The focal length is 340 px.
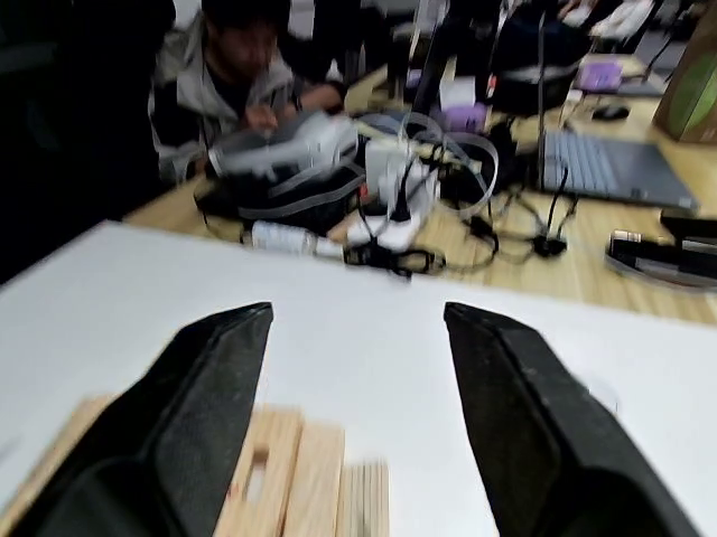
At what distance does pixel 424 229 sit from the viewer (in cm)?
57.5

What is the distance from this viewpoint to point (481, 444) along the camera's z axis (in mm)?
74

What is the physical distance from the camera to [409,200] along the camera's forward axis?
52.5 centimetres

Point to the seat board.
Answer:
(281,470)

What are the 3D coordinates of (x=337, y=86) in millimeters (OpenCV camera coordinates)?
(-72, -710, 1202)

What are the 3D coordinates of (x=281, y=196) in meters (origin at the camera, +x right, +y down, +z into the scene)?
(-0.140, -0.168, 0.625)

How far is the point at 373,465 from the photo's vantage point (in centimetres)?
25.3

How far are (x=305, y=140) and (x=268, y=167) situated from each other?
9.6 cm

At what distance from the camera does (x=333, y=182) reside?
2.142 ft

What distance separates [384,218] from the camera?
54.2cm

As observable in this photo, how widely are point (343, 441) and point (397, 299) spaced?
0.208m

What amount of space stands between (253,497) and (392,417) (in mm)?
125

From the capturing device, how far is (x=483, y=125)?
3.068 feet

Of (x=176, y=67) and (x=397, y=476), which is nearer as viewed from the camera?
(x=397, y=476)

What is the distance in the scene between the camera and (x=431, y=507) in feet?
0.816

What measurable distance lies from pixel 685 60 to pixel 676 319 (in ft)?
2.918

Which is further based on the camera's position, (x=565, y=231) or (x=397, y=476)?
(x=565, y=231)

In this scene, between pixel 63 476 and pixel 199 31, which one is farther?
pixel 199 31
